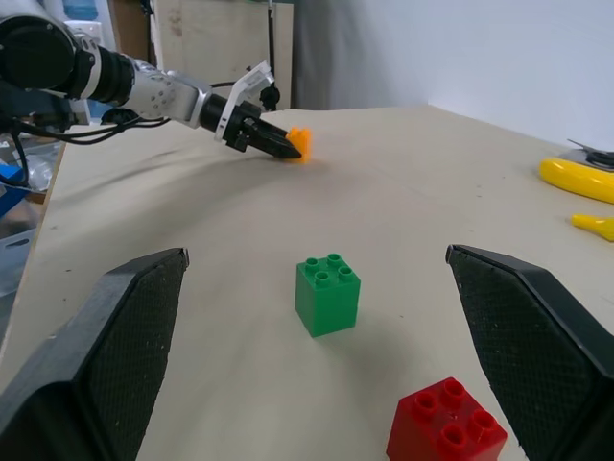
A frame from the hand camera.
closest to cam between pixel [264, 281] and pixel [229, 122]?
=> pixel [264, 281]
Which is the more faraway one, pixel [259, 179] or pixel [86, 209]?
=> pixel [259, 179]
camera to pixel [266, 324] longer than camera to pixel [460, 204]? Yes or no?
=> no
Find the distance between pixel [436, 212] and the camera. Use centimetres. Digits only.
=> 40.1
Distance of pixel [264, 281] relative to pixel [266, 324]? Use centimetres. Digits only.
=> 4.5
